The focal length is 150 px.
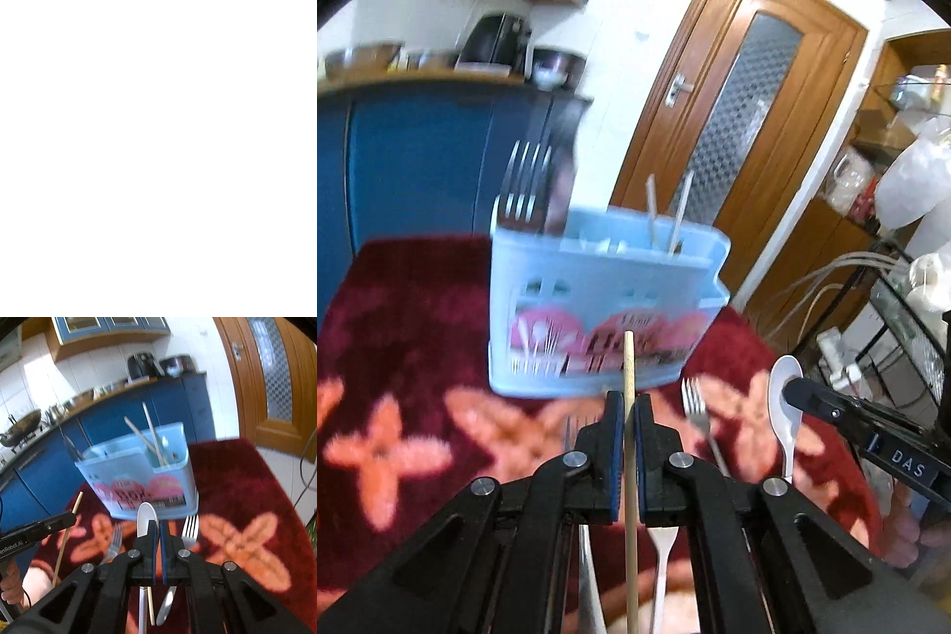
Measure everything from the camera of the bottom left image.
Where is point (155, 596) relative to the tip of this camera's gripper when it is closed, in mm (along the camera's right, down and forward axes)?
(-3, 109, 21)

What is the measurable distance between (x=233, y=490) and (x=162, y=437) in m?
0.17

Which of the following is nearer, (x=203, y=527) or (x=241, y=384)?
(x=203, y=527)

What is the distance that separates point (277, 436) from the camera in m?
1.04

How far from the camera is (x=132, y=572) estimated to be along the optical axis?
6.4cm

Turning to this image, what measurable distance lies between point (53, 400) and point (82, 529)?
1086mm

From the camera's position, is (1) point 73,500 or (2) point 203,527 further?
(1) point 73,500

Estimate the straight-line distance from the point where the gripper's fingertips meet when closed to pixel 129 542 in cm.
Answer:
13.9

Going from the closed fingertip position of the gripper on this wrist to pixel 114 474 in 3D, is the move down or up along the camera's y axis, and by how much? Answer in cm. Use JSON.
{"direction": "up", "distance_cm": 4.7}

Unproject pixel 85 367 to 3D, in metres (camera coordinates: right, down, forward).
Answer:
(-0.603, -0.927, 0.915)

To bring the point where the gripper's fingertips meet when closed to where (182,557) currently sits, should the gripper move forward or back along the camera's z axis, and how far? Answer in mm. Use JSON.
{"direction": "back", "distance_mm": 54}

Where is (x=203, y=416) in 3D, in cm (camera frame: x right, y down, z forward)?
(44.3, -58.6, 134.0)

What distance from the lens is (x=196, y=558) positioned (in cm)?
7.1

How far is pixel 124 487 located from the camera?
0.23m

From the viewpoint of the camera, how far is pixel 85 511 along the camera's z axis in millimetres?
349

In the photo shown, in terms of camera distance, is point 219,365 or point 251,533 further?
point 219,365

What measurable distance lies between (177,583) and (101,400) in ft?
2.58

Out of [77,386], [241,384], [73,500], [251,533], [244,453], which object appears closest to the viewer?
[251,533]

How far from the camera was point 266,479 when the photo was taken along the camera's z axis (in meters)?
0.26

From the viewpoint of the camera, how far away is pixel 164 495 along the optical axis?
0.23 metres

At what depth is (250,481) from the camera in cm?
26.8

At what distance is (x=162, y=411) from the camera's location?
96.2 centimetres

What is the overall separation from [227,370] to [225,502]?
1.38 m

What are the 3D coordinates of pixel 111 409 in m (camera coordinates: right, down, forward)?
(-0.245, -0.353, 0.716)

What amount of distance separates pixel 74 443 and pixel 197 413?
1065mm

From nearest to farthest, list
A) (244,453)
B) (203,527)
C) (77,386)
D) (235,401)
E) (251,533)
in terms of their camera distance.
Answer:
(251,533) < (203,527) < (244,453) < (77,386) < (235,401)

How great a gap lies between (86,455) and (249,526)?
32.3cm
